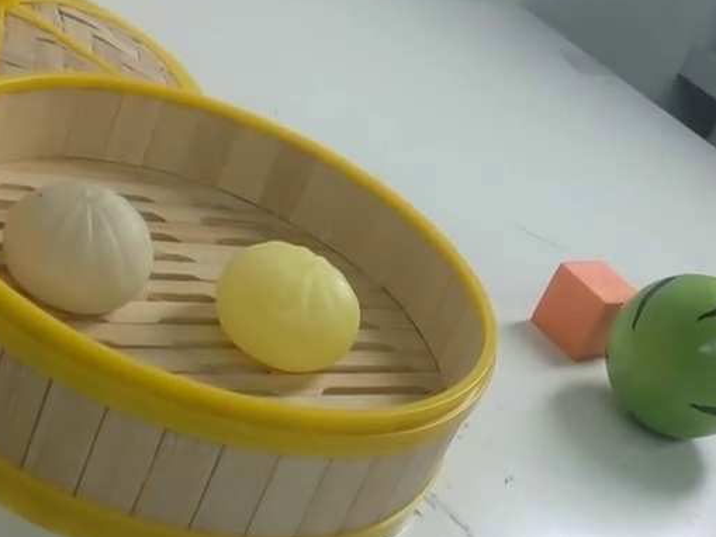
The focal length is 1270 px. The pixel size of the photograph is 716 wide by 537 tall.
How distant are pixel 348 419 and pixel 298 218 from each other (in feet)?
0.63

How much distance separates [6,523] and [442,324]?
20.4 centimetres

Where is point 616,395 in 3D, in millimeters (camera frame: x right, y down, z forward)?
(122, 60, 597)

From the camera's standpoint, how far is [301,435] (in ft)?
1.25

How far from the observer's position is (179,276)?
0.50m

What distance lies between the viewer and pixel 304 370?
1.531 ft

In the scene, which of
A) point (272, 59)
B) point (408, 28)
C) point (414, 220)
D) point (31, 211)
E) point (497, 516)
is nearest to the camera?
point (31, 211)

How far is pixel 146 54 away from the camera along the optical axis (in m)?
0.69

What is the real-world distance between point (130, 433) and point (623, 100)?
82.3 cm

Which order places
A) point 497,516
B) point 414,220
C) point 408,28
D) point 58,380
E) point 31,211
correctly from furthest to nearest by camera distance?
point 408,28, point 414,220, point 497,516, point 31,211, point 58,380

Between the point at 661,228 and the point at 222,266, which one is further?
the point at 661,228

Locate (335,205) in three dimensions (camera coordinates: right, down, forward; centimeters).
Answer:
(-1.0, -2.7, 56.1)

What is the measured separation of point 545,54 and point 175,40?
44.4 cm

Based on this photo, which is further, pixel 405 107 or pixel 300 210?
pixel 405 107

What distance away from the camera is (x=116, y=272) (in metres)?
0.44

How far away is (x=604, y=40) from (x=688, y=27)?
140mm

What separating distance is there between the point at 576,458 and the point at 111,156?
24.2 centimetres

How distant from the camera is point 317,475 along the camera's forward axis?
15.45 inches

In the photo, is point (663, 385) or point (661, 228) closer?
point (663, 385)

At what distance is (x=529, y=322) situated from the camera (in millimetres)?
657

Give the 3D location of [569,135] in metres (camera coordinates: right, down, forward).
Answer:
(0.157, -0.098, 0.963)

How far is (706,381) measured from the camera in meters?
0.56

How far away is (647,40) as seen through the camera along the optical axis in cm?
141.1
